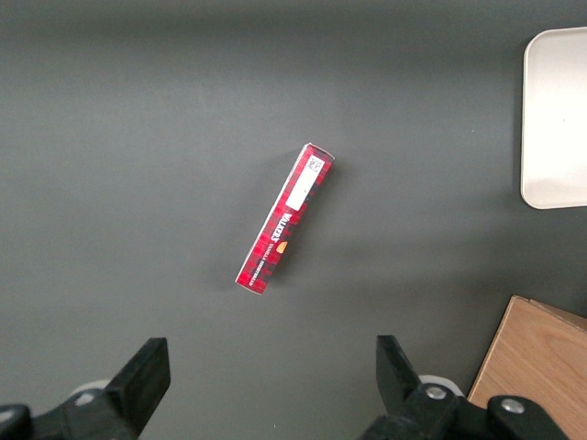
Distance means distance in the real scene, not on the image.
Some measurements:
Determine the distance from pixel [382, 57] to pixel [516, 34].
0.199 meters
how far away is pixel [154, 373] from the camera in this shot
0.125 meters
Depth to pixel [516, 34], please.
0.518 meters
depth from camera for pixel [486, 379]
0.582 meters
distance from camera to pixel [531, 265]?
0.577 meters
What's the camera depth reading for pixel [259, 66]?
0.519 meters
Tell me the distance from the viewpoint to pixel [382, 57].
0.518 meters
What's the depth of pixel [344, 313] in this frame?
0.586 meters
